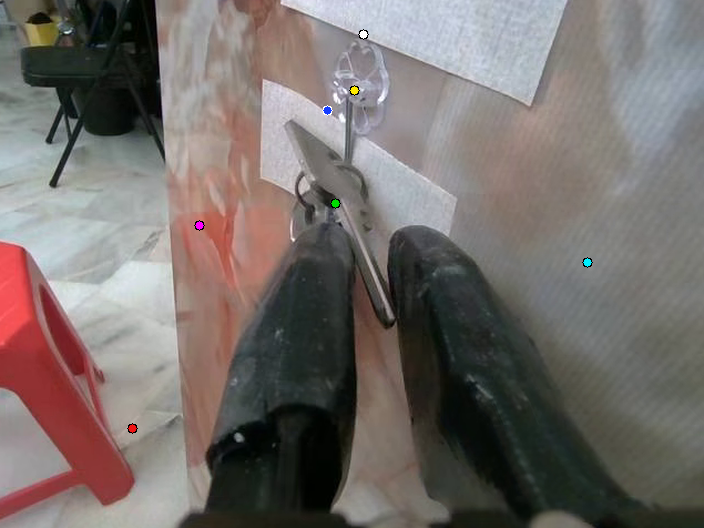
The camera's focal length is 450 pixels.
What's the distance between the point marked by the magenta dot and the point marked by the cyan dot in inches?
about 8.8 inches
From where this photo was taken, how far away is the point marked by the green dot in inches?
about 5.0 inches
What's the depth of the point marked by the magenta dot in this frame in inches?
about 10.2 inches
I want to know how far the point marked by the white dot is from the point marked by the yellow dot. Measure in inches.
about 0.6 inches
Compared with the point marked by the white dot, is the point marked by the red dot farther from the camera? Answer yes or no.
yes
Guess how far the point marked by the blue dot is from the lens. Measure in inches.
about 5.5 inches
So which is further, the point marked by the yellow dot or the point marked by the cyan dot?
the point marked by the yellow dot
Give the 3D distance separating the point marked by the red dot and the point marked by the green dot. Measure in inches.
about 37.4 inches
